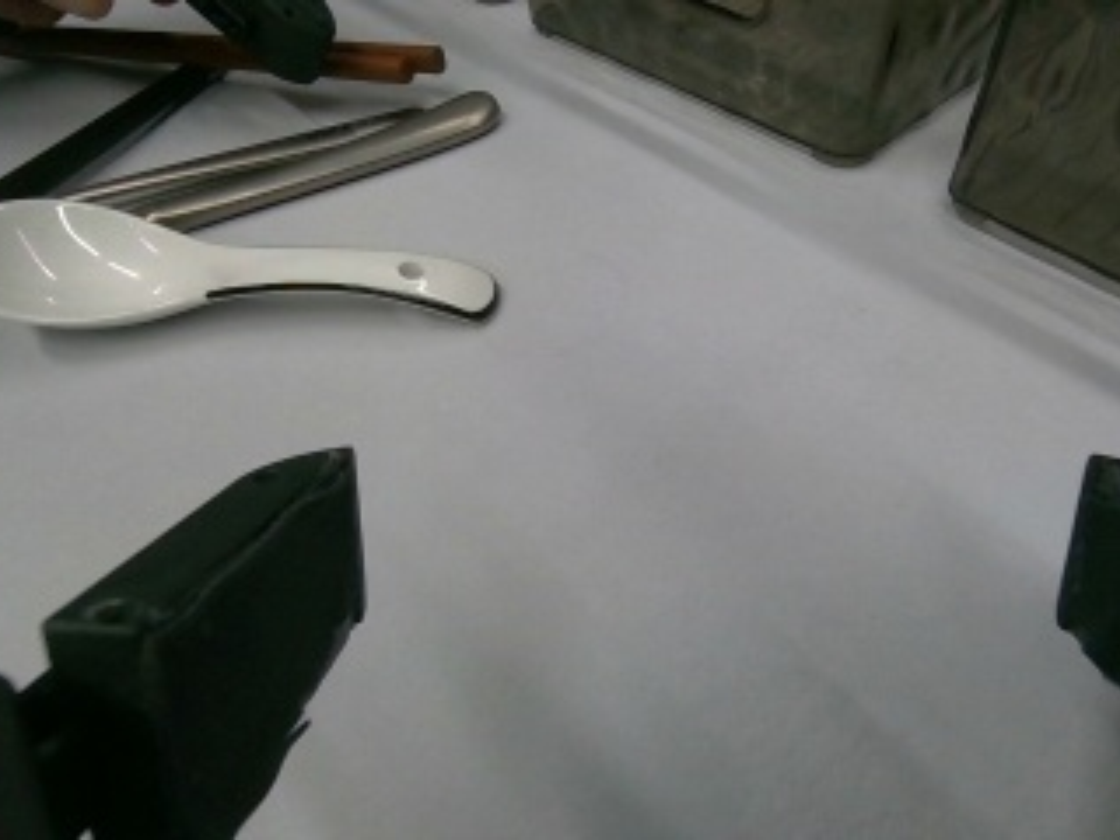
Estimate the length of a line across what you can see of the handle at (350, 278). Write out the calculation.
Physical span ≈ 6.8 cm
Edge pixels: (217, 269), (496, 289)
Span in pixels = sqrt((496 - 217)^2 + (289 - 269)^2) = 280 px
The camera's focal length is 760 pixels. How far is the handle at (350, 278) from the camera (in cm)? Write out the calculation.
Depth = focal length * physical span / span in pixels = 760 * 6.8 / 280 = 18.5 cm
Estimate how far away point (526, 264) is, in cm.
19.8
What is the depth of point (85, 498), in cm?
16.0
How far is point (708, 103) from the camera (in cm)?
24.0
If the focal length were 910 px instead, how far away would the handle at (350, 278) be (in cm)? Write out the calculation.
Depth = focal length * physical span / span in pixels = 910 * 6.8 / 280 = 22.1 cm
